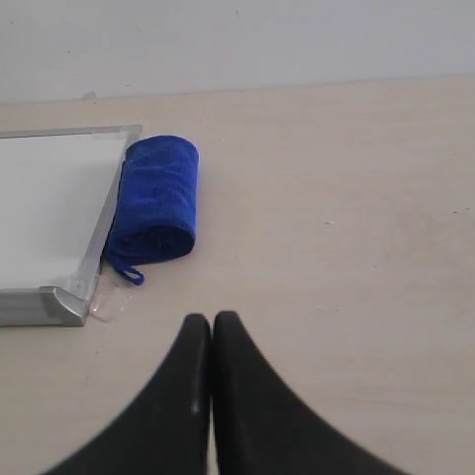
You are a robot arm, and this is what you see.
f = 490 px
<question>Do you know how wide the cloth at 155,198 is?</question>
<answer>69 mm</answer>
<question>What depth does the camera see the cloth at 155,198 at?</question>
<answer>399 mm</answer>
